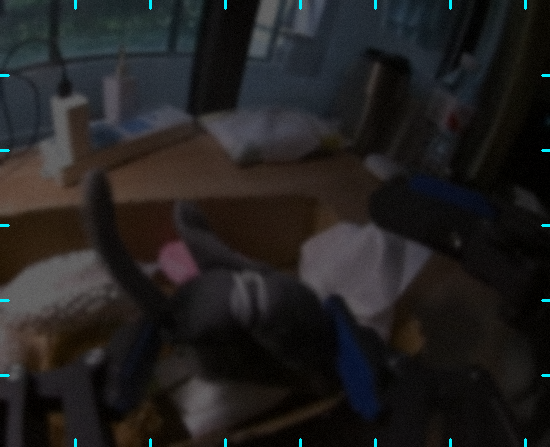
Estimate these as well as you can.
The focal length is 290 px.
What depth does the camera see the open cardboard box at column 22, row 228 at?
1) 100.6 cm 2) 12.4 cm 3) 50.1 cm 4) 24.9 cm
2
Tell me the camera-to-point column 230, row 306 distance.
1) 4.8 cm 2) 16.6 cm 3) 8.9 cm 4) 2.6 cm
3
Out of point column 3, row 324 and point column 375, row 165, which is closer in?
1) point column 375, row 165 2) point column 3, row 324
2
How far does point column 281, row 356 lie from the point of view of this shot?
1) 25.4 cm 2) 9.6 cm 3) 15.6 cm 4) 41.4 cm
2
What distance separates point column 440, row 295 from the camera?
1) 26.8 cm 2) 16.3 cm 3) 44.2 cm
1
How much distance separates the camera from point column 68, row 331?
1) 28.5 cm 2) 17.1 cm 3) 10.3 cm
3
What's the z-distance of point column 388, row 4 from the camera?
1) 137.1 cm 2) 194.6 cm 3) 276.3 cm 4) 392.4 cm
1
